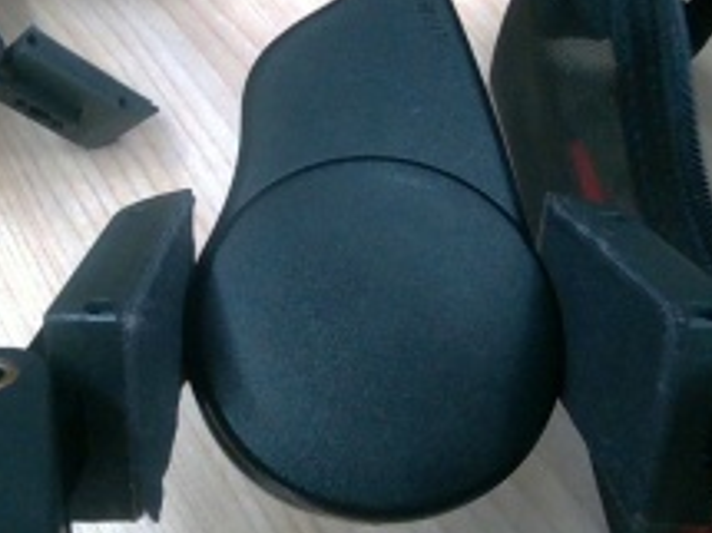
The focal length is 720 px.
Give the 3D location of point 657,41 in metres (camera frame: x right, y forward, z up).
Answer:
(0.056, 0.137, 0.042)

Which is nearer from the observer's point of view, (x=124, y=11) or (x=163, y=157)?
(x=163, y=157)

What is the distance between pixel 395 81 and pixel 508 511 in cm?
11.7

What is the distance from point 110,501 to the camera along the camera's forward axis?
0.071 metres

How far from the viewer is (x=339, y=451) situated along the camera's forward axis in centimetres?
7.6

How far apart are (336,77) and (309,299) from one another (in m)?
0.030

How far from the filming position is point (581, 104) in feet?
0.484

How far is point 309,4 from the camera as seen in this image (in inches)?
9.18

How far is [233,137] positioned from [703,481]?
0.160 meters

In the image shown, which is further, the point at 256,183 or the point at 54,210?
the point at 54,210

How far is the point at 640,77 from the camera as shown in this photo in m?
0.135

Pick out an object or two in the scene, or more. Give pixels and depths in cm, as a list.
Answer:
- open black zip case (620, 34): 14.3 cm

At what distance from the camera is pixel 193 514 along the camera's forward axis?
0.161 meters

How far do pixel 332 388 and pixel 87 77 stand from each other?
130 mm

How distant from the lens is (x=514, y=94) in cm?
18.5

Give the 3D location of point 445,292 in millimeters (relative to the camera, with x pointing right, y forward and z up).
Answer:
(10, 81, -3)

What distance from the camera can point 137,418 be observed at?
6.9cm

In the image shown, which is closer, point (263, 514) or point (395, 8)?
point (395, 8)
